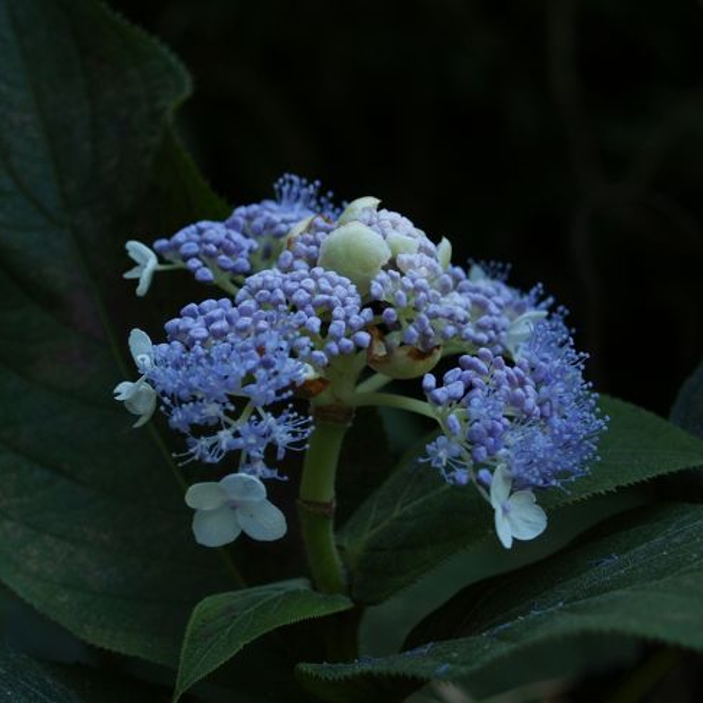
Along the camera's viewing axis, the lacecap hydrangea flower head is 0.45 metres out.
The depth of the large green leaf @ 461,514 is 0.47 metres.
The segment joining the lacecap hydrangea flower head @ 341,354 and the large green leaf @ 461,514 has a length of 0.05 metres.
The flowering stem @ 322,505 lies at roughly 0.47 metres from the camera.
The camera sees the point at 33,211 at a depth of 0.54 metres.
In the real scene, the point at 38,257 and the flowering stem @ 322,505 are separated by 0.12 metres, point to point.
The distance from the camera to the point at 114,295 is 0.54 metres.
